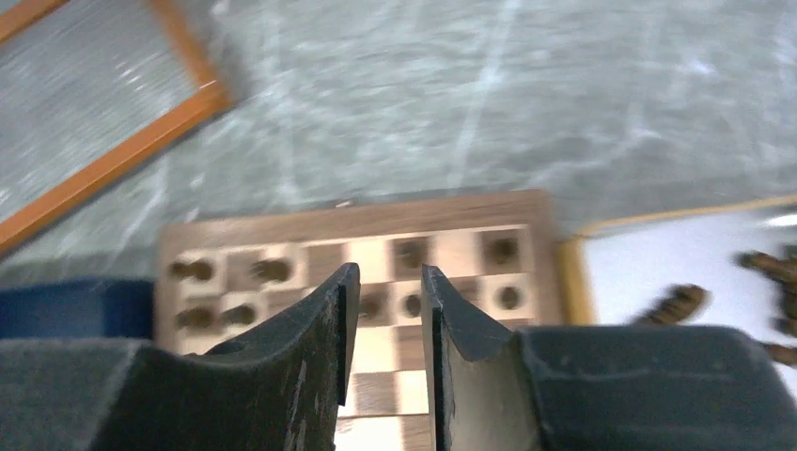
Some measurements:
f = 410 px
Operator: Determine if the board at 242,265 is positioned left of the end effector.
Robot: yes
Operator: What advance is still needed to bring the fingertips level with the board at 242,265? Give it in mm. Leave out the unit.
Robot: 86
